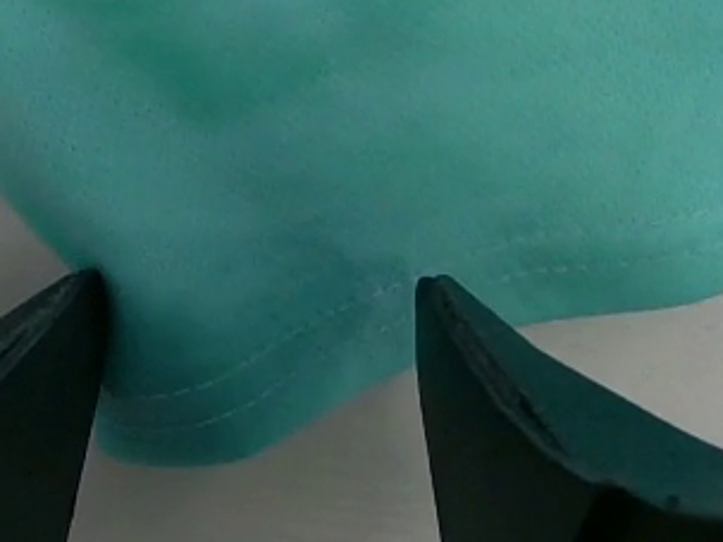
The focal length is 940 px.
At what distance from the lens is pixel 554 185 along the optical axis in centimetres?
16.8

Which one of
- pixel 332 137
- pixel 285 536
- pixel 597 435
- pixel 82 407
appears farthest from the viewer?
pixel 285 536

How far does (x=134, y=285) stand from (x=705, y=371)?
118mm

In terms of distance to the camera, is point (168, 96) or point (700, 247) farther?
point (700, 247)

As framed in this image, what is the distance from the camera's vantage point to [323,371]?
165mm

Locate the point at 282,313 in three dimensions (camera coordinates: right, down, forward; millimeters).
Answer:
(-13, 7, 159)

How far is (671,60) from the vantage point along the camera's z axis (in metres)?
0.17

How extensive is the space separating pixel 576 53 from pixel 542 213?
28mm

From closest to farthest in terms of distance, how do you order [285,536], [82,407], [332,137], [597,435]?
[597,435] → [82,407] → [332,137] → [285,536]

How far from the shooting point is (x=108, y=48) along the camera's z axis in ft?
0.45

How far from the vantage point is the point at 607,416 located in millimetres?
91

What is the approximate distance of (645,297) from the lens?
18.2 cm

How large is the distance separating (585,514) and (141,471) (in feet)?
0.38

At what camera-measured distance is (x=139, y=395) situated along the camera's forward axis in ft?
0.52

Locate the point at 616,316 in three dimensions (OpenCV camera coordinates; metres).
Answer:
(0.049, 0.008, 0.187)

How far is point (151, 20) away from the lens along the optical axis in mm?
137

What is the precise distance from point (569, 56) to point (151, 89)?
72 millimetres

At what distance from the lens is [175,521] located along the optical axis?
171 millimetres

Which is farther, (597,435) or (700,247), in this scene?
(700,247)

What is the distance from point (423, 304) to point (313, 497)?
0.189 feet

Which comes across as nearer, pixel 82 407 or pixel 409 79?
pixel 82 407

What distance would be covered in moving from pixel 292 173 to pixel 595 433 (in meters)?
0.08

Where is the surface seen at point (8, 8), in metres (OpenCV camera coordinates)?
(-0.051, -0.038, 0.130)
